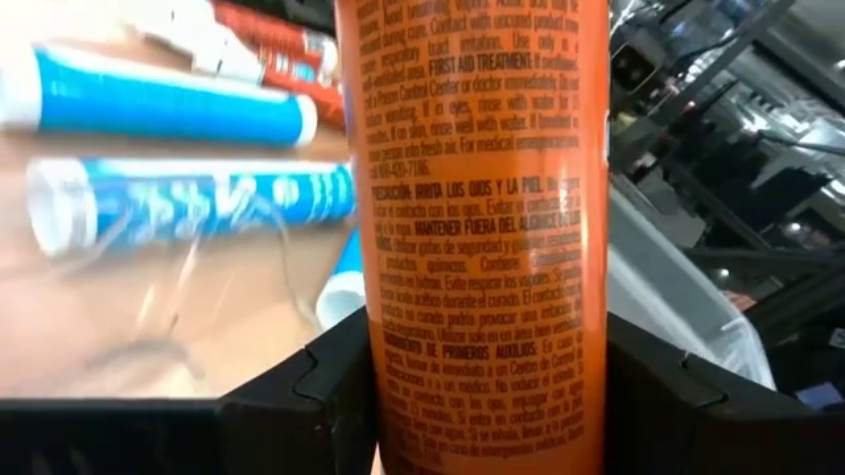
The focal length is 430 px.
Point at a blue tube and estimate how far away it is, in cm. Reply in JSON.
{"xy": [77, 91], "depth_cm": 26.0}
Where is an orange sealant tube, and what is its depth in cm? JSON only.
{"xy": [477, 73], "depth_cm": 5.5}
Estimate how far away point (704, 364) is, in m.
0.068
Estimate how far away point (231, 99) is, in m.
0.346
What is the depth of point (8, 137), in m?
0.254
